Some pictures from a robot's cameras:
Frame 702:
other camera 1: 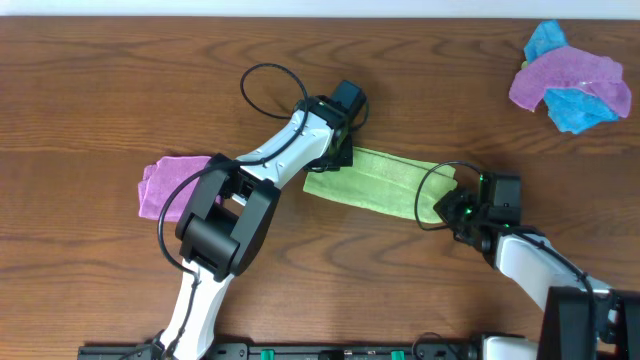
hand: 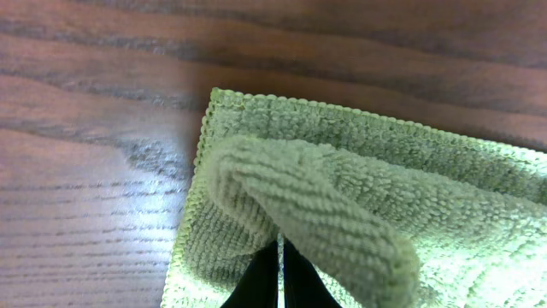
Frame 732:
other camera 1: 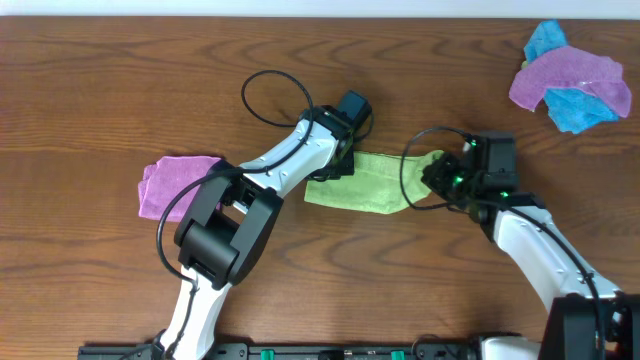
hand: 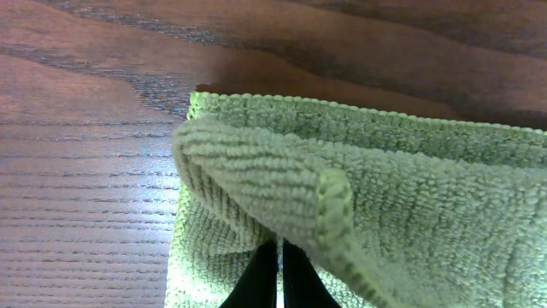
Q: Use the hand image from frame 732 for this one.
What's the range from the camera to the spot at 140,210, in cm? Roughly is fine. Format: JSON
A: {"answer_cm": 9}
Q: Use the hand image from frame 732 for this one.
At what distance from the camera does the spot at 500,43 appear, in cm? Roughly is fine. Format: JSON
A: {"answer_cm": 8}
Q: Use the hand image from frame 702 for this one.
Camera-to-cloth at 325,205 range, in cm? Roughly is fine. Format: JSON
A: {"answer_cm": 7}
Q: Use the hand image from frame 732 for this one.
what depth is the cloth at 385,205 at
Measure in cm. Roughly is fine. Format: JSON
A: {"answer_cm": 8}
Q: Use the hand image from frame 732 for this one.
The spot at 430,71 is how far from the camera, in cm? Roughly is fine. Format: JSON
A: {"answer_cm": 8}
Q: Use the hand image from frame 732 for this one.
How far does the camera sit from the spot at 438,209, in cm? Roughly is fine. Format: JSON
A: {"answer_cm": 8}
